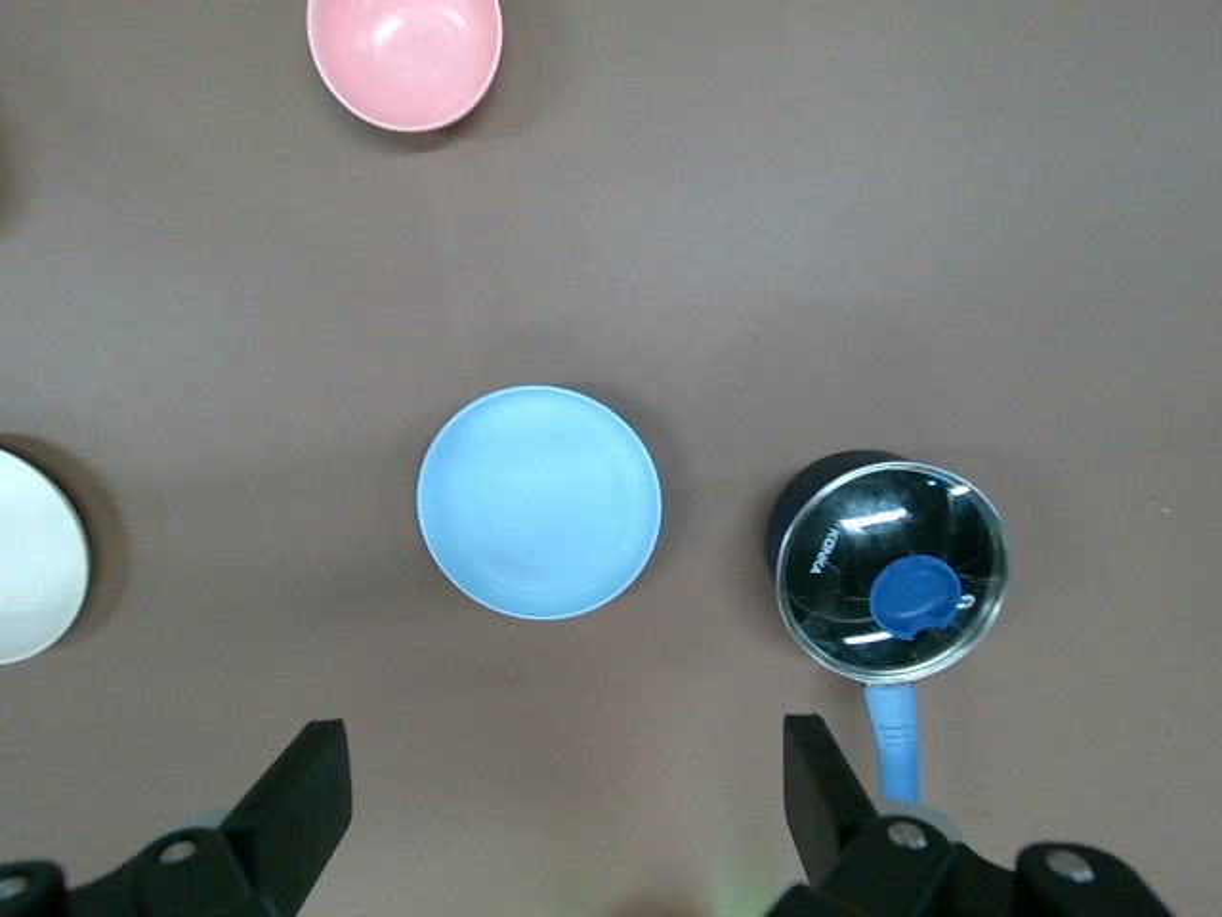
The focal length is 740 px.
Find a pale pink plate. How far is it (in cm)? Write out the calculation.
Location: (409, 65)
Edges: (317, 65), (497, 65)
Apparent size = 497 − 317 = 180 px
Actual size ≈ 12.9 cm
Depth = focal length × actual size ÷ apparent size = 740 × 12.9 ÷ 180 = 53.0 cm
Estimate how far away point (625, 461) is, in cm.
60.4
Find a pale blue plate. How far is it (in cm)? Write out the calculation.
Location: (541, 491)
Edges: (419, 502), (661, 502)
Apparent size = 661 − 419 = 242 px
Actual size ≈ 19.6 cm
Depth = focal length × actual size ÷ apparent size = 740 × 19.6 ÷ 242 = 59.9 cm
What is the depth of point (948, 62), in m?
0.553
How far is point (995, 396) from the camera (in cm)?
60.3
